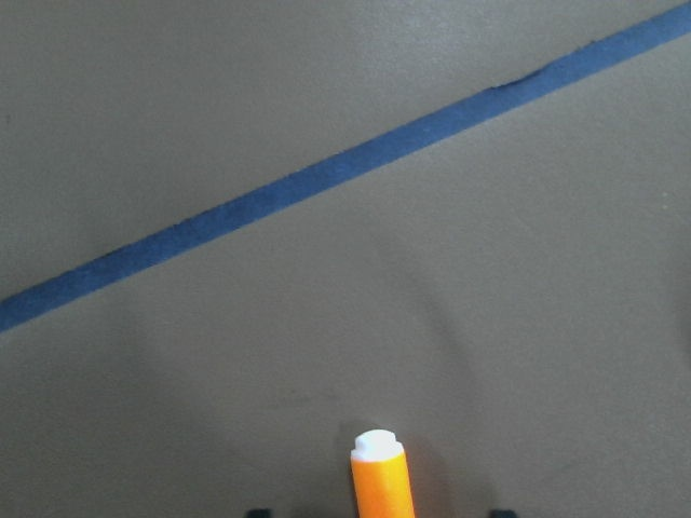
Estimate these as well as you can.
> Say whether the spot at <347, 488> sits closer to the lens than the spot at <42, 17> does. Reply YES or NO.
YES
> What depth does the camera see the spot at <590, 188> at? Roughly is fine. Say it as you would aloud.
sixteen centimetres
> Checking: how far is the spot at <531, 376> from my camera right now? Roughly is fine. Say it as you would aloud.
sixteen centimetres
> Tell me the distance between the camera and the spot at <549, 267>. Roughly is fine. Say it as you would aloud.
sixteen centimetres
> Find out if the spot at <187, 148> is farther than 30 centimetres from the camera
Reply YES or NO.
NO
